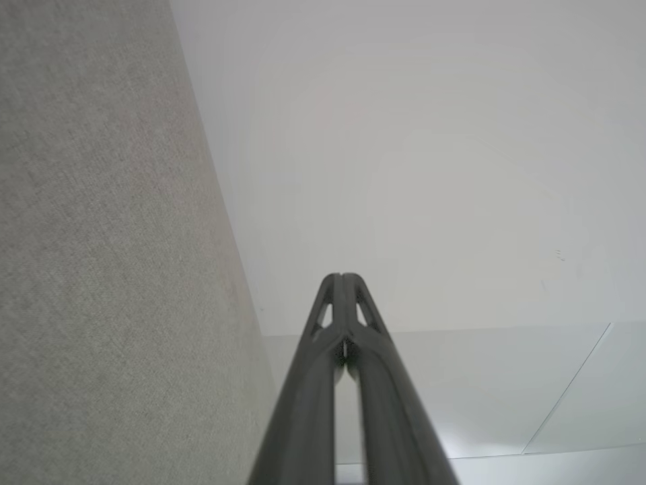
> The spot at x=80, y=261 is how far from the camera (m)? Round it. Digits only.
0.18
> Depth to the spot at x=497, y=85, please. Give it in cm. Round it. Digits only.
37
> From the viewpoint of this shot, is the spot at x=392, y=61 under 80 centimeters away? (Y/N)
Y
